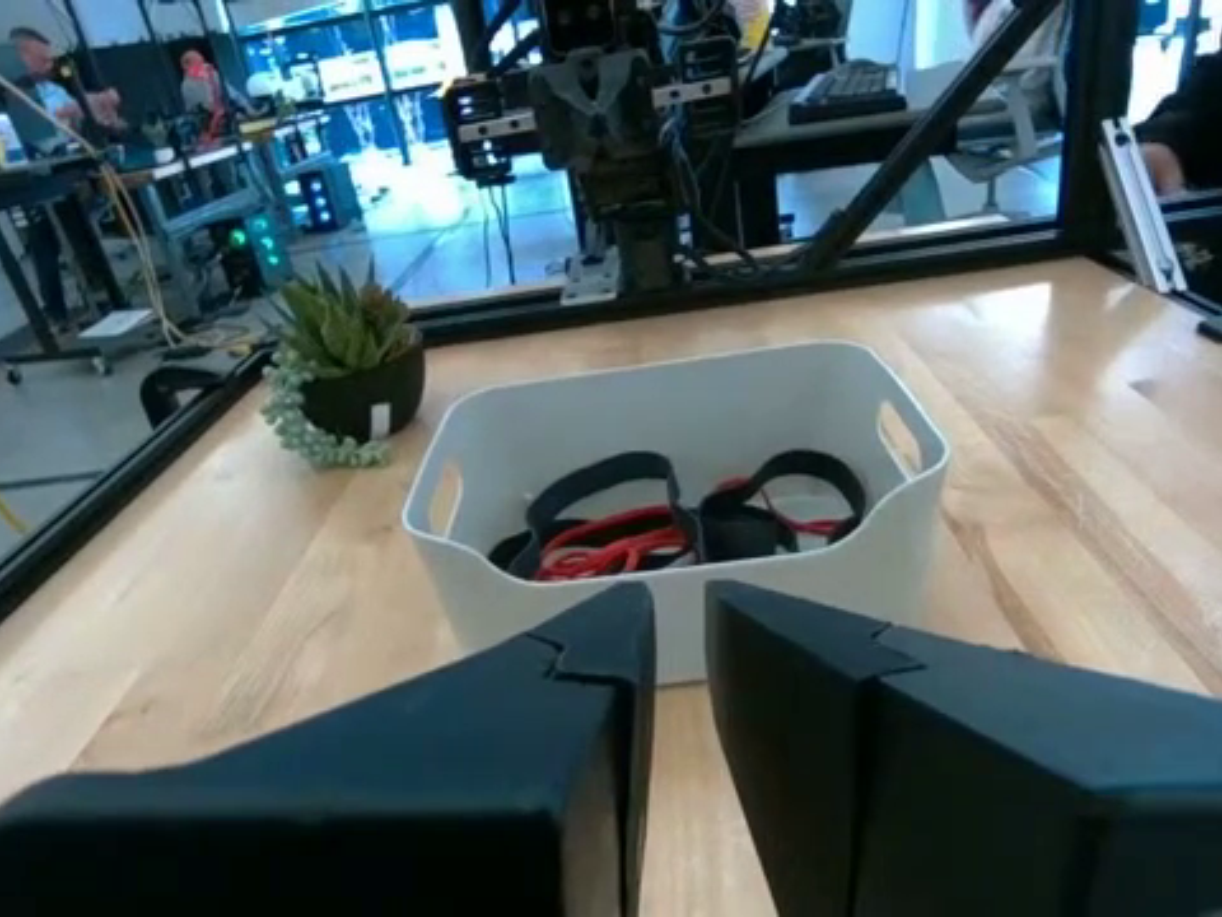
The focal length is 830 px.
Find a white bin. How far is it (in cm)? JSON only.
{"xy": [747, 406], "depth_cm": 39.7}
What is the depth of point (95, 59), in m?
3.700
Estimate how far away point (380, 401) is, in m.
0.553
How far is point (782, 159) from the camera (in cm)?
112.8
